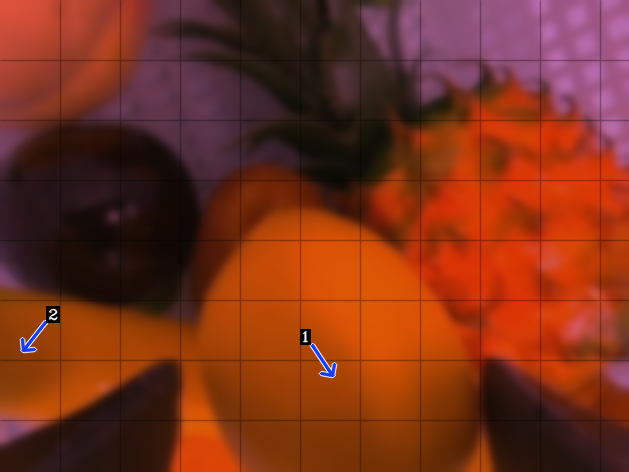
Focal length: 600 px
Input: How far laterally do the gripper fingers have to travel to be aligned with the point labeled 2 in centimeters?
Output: left 7.3 cm
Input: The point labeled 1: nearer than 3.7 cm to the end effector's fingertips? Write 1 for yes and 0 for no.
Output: 1
